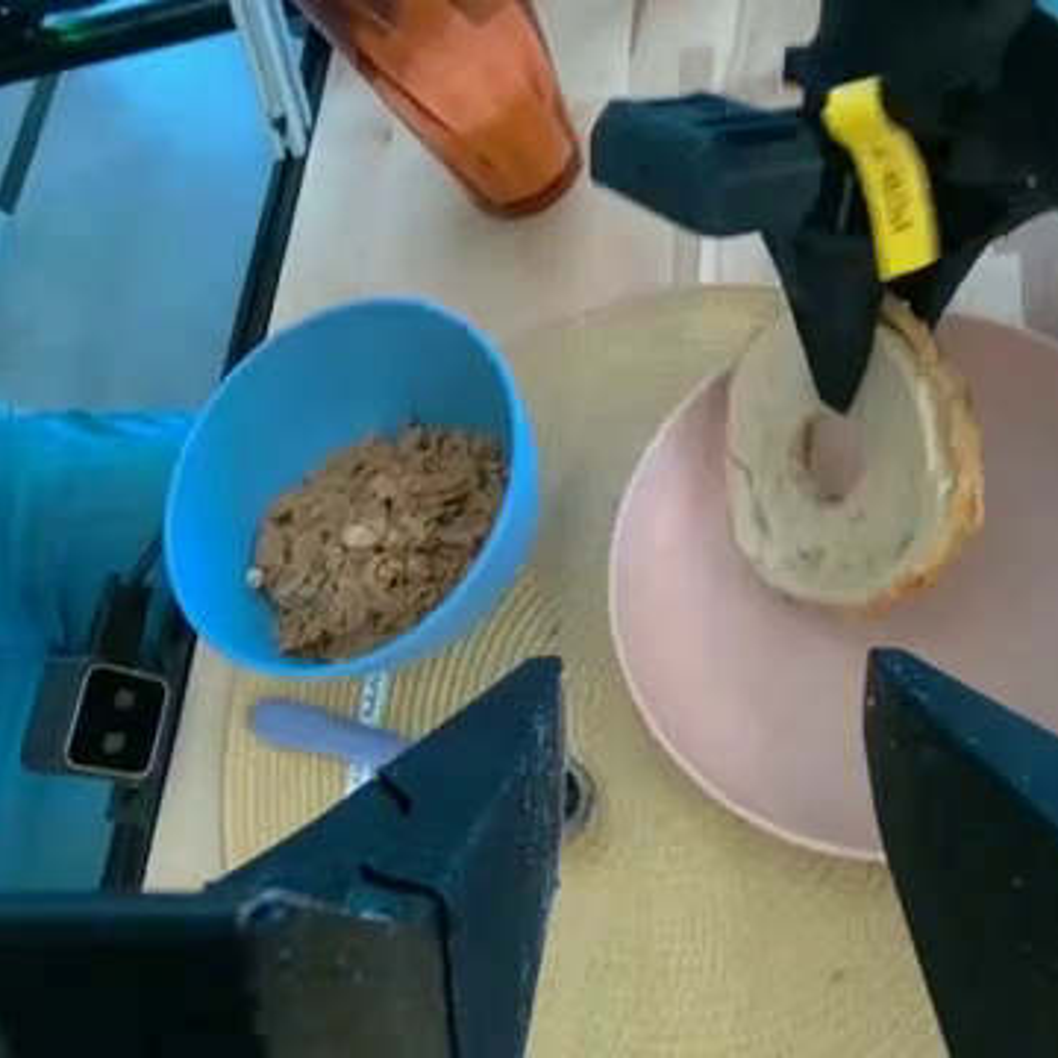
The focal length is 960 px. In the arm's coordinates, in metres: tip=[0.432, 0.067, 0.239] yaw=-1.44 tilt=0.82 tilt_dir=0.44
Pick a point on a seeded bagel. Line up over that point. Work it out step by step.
Seeded bagel: at (850, 468)
Spot straight below the gripper: (887, 861)
Error right in the image ≈ 0.005 m, ignoring height (the point only appears left of the landing spot because of the viewpoint)
Error up in the image ≈ 0.123 m
Image right, in the arm's axes = (cos(yaw), sin(yaw)) = (cos(-1.44), sin(-1.44)) = (0.130, -0.991)
Image up, in the arm's axes = (-sin(yaw), cos(yaw)) = (0.991, 0.130)
Move = error right × image right + error up × image up = 0.005 × (0.130, -0.991) + 0.123 × (0.991, 0.130) = (0.123, 0.011) m
New position = tip + move = (0.432, 0.067) + (0.123, 0.011) = (0.555, 0.078) m
Distance to move = √(0.123² + 0.011²) = 0.123 m
Lined up before moving (within 0.02 m)? 0.123 ≥ 0.02, so no
